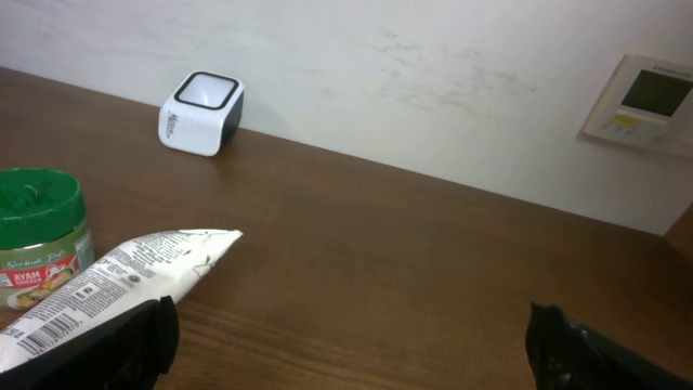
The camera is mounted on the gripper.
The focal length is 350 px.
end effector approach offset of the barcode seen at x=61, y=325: 0.08 m
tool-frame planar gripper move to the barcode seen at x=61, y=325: left 0.17 m, then down 0.08 m
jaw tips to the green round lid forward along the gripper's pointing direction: 0.14 m
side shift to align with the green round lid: left 0.20 m
